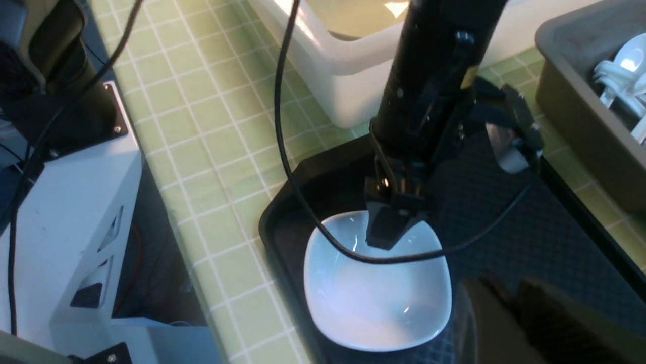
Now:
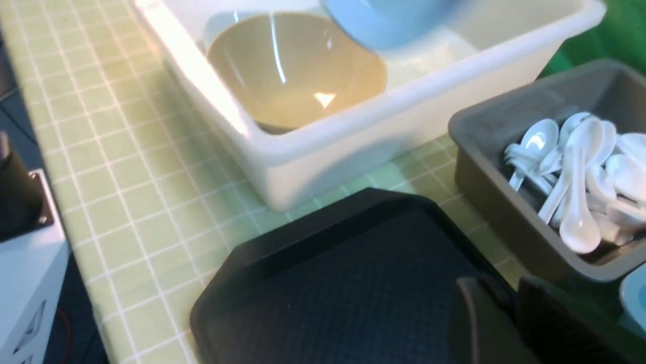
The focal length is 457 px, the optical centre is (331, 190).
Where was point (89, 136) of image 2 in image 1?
[156, 49]
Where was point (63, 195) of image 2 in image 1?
[136, 106]
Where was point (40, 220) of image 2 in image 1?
[115, 130]
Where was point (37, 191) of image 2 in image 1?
[110, 101]
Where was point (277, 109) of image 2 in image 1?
[343, 22]
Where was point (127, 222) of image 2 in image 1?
[196, 134]
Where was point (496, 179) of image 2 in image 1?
[587, 96]
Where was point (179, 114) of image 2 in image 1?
[243, 27]
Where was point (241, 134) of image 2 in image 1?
[311, 39]
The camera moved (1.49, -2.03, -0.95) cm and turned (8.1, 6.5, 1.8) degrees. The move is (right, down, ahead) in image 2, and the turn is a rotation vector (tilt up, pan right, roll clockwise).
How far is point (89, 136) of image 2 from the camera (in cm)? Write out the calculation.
Same point in image 1: (156, 49)
Lens distortion: small
Corrected for the turn = (156, 49) rotated by (-8.1, -6.5, -1.8) degrees = (97, 118)
Parallax in y = 118 − 136 = -18 px
Pixels from centre = 118 − 190 = -72 px
Depth = (focal length × move down − pixels from centre × move ahead) ÷ parallax = (457 × (-2.03) − (-72) × (-0.95)) ÷ (-18) = (-927.71 − 68.4) ÷ (-18) = -996.11 ÷ (-18) = 55.3 cm
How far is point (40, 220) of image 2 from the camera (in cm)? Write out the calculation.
Same point in image 1: (115, 130)
Lens distortion: small
Corrected for the turn = (115, 130) rotated by (-8.1, -6.5, -1.8) degrees = (49, 201)
Parallax in y = 201 − 220 = -19 px
Pixels from centre = 201 − 190 = 11 px
Depth = (focal length × move down − pixels from centre × move ahead) ÷ parallax = (457 × (-2.03) − 11 × (-0.95)) ÷ (-19) = (-927.71 − (-10.45)) ÷ (-19) = -917.26 ÷ (-19) = 48.3 cm
